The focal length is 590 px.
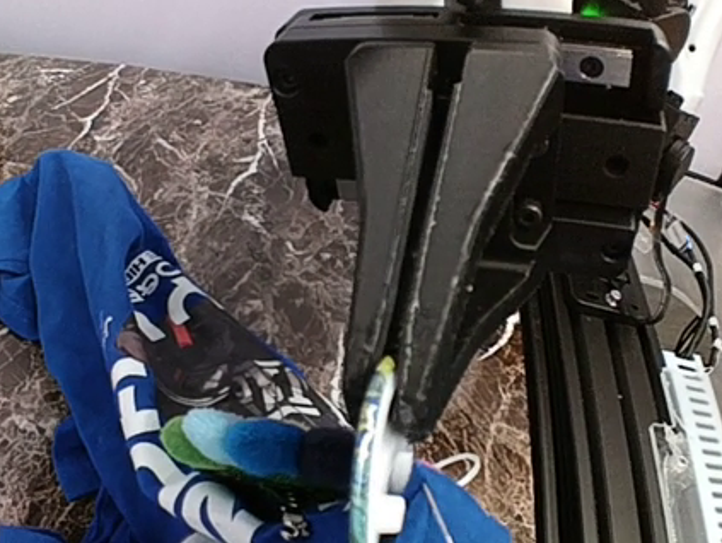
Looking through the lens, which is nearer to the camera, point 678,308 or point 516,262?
point 516,262

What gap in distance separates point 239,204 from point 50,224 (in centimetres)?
15.5

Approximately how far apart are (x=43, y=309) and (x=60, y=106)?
305mm

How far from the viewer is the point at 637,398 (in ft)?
1.177

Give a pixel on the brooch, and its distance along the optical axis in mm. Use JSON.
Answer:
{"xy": [371, 489], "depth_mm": 82}

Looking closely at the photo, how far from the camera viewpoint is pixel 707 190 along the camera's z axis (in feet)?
2.044

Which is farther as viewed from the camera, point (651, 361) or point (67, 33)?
point (67, 33)

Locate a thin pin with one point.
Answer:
(437,513)

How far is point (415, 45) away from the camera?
0.123 meters

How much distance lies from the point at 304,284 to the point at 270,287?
23 millimetres

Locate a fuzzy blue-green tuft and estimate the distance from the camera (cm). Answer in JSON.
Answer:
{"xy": [241, 441], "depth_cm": 11.6}

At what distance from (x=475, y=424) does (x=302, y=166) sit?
0.209 m

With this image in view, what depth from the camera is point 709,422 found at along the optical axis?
351 millimetres

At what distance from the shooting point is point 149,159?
45.5 cm

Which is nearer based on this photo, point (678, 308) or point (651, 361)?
point (651, 361)

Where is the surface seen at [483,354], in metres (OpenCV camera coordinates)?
(0.078, 0.052, 0.363)

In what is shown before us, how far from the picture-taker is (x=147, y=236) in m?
0.319

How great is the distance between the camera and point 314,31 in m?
0.136

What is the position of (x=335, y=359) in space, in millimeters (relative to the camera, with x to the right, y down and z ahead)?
(-15, 51, 340)

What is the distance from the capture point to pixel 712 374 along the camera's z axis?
0.390 meters
